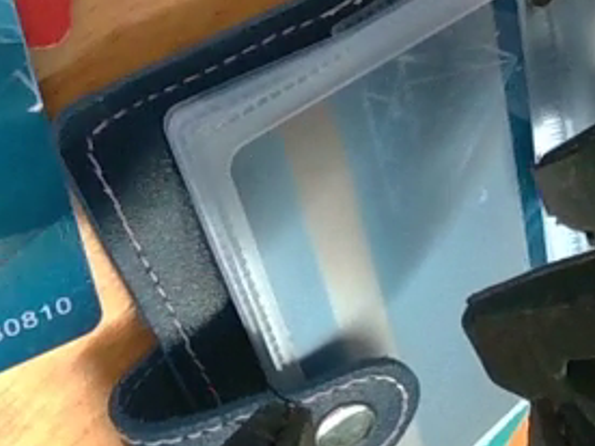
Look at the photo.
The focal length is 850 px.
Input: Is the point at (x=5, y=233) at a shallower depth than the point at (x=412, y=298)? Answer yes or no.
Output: Yes.
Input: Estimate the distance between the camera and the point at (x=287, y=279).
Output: 11.9 centimetres.
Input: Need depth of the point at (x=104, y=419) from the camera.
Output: 13.3 centimetres.
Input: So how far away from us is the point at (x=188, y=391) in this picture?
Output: 13.0 centimetres.
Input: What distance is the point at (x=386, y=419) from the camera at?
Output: 13.3 centimetres.
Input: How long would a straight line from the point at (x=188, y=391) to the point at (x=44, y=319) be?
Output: 2.4 centimetres.
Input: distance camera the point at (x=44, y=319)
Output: 11.9 centimetres.
